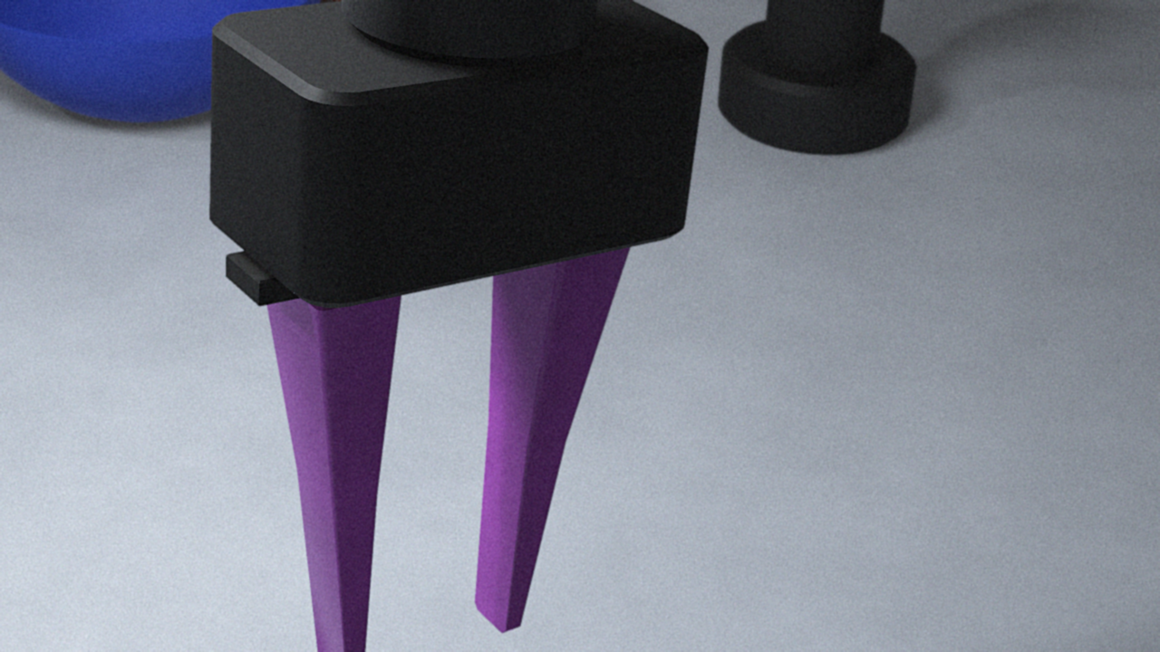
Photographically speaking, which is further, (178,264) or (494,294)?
(178,264)

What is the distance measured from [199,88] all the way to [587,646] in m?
0.380

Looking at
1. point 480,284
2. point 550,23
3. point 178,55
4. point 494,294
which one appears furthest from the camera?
point 178,55

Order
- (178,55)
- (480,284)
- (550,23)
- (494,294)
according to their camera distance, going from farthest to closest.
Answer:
(178,55) > (480,284) > (494,294) > (550,23)

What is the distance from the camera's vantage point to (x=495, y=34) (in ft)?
1.259

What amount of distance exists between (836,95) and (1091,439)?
9.55 inches

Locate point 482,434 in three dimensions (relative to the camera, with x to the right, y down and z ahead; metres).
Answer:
(-0.036, 0.040, 0.712)

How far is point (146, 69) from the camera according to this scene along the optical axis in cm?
85.8

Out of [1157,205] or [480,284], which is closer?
[480,284]

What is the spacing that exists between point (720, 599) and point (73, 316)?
0.967 ft

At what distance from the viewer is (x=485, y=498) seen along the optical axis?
0.483 metres

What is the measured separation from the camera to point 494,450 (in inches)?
18.69

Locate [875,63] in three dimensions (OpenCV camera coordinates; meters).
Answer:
(0.142, -0.126, 0.931)

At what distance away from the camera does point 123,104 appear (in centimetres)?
88.0

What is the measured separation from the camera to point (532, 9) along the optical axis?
1.261 ft

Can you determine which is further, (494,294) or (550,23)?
(494,294)

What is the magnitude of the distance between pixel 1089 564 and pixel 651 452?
159 millimetres

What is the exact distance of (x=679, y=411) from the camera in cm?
73.1

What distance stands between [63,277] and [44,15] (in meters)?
0.227

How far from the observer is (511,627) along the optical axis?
0.488 m

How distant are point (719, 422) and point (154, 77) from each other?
31.4 cm

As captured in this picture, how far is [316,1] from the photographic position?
91.4 centimetres

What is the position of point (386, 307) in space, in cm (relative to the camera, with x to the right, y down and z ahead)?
(-4.1, -0.4, 41.1)
